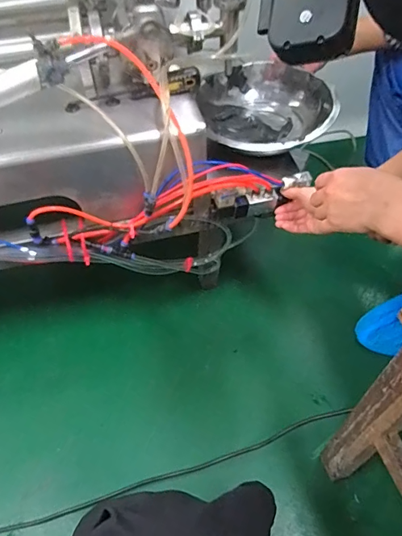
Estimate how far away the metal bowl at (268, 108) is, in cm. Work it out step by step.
Edge pixels: (197, 107), (340, 107)
Actual span ≈ 25.7 cm
Span in pixels = 340 - 197 = 143 px
Focal length ≈ 430 px
Distance = focal length · actual span / span in pixels = 430 · 25.7 / 143 = 77.3 cm
